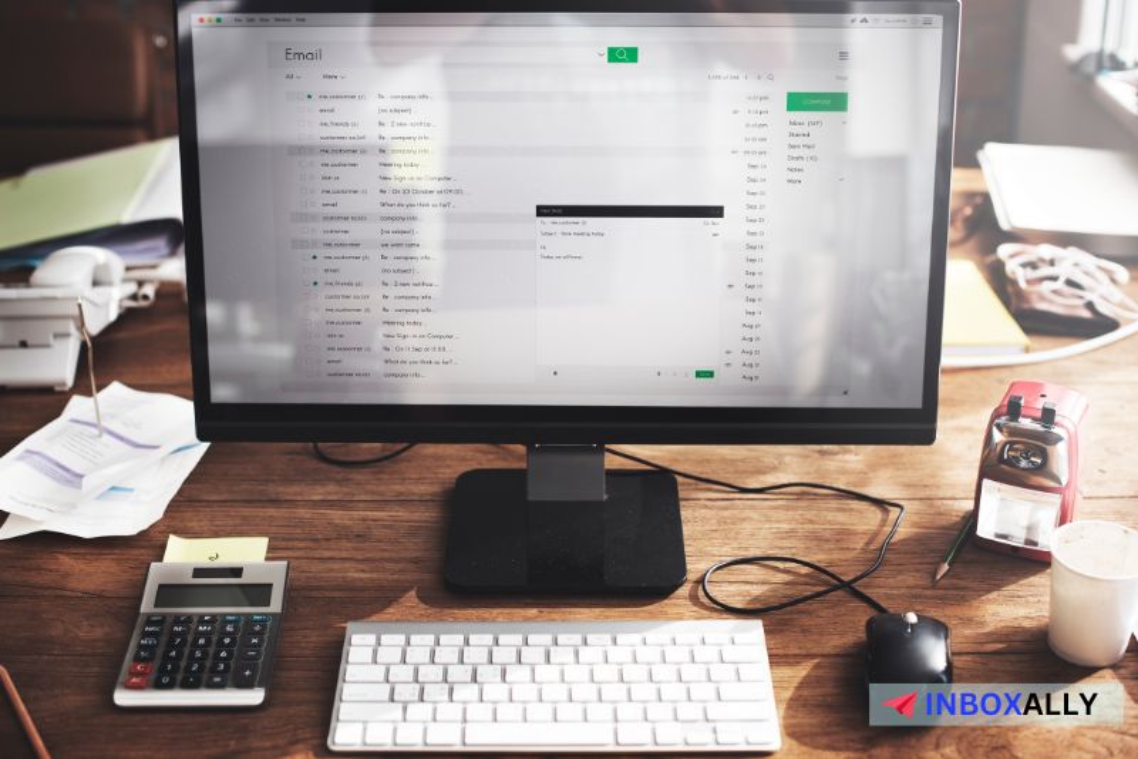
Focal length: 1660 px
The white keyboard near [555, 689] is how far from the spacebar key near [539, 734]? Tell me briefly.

Best guess: 38 mm.

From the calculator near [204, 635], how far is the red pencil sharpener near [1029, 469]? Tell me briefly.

585 mm or so.

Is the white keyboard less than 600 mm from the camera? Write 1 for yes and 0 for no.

0

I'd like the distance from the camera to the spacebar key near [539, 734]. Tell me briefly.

1030 mm from the camera.

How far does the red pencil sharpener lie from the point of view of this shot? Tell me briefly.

About 1178 mm from the camera.

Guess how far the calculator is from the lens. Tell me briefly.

Somewhere near 1100 mm.

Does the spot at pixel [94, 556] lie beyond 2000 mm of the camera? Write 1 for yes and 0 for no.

0

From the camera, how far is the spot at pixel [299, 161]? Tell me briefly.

About 1145 mm from the camera.

